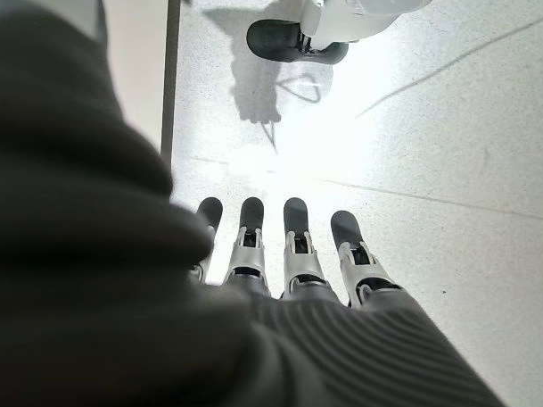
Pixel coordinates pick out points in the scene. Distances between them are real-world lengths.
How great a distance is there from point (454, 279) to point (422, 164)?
26.0 centimetres

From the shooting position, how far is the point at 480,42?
49.3 cm

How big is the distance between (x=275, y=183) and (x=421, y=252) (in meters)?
0.34

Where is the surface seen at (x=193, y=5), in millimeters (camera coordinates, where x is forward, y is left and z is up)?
(489, 149, 377)

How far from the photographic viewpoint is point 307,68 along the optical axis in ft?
1.69

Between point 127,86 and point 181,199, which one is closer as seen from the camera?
point 127,86

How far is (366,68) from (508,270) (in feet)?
1.66

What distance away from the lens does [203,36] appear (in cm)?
50.3

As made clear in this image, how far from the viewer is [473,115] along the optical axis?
0.52 metres

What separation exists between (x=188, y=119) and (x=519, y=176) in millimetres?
654

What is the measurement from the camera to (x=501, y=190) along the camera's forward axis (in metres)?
0.55

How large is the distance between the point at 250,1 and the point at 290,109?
209mm

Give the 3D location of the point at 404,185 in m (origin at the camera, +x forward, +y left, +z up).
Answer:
(0.561, -0.266, 0.037)

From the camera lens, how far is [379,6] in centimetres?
24.9

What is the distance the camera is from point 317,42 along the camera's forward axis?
1.385 ft

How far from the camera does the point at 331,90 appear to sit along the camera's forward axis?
1.721 ft

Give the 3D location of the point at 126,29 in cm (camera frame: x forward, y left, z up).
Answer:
(33.2, 19.2, 23.2)

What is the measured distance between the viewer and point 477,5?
0.48 meters

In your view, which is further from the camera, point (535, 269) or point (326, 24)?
point (535, 269)

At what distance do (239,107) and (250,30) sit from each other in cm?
13.5
